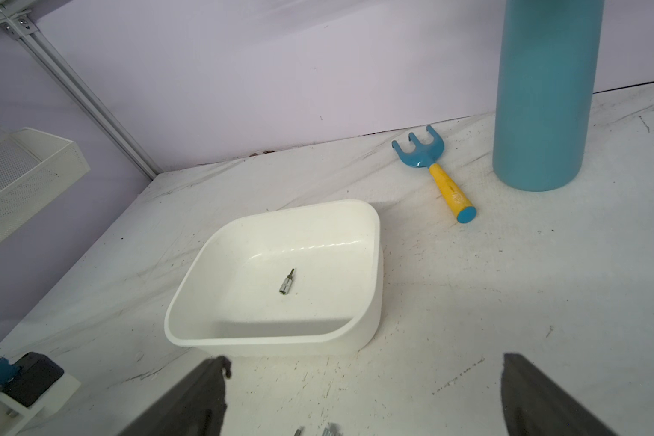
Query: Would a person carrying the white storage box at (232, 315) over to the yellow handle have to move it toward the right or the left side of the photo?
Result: right
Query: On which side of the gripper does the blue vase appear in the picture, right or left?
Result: right
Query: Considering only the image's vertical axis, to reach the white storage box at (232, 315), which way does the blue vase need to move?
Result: down
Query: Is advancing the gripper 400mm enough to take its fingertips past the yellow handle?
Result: yes
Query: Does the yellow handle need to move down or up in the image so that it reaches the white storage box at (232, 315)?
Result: down
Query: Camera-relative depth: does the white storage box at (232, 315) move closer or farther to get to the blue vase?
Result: closer
